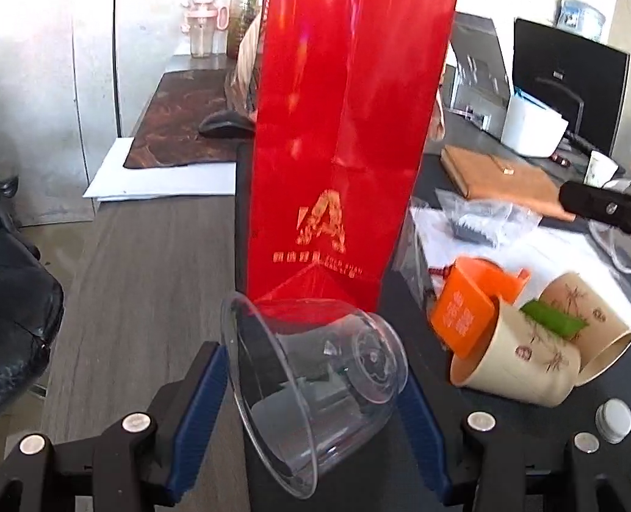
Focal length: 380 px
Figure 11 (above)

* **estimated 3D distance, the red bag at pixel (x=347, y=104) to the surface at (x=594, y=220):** 15 cm
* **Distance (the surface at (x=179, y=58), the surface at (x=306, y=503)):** 137 cm
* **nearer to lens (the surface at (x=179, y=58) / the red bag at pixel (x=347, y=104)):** the red bag at pixel (x=347, y=104)
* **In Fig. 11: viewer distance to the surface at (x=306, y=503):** 19 cm
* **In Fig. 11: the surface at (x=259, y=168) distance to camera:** 23 cm
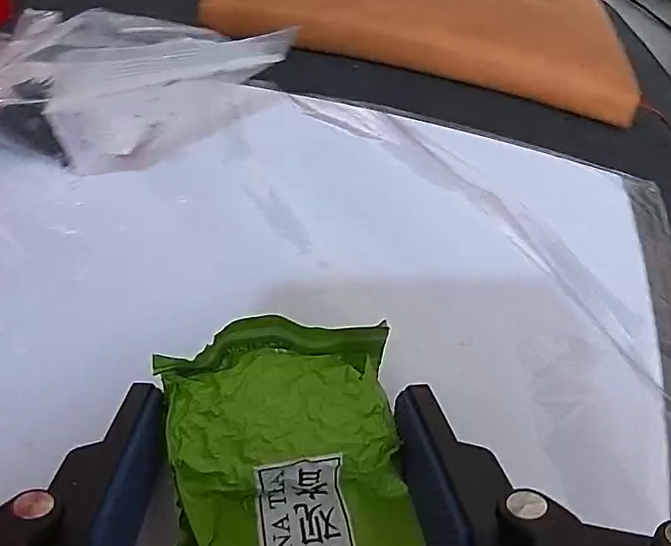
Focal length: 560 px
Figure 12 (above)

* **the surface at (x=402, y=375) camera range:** 14 cm
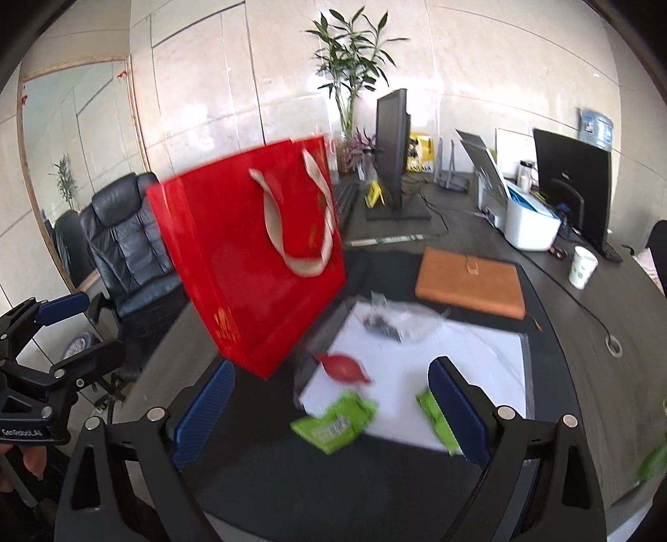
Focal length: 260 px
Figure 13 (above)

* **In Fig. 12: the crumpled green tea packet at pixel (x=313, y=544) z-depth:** 10 cm
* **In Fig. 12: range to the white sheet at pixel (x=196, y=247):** 16 cm
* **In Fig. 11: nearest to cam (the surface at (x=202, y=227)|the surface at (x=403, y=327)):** the surface at (x=403, y=327)
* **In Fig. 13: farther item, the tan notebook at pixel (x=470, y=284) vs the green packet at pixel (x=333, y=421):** the tan notebook
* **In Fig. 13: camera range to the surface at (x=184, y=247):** 25 cm
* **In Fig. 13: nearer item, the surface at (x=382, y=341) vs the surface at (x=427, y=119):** the surface at (x=382, y=341)
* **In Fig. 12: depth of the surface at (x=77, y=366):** 13 cm
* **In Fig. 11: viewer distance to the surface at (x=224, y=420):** 23 cm
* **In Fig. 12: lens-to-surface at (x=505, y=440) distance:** 13 cm
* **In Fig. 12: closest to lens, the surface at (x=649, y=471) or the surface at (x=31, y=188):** the surface at (x=649, y=471)
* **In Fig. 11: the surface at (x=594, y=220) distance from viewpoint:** 16 cm
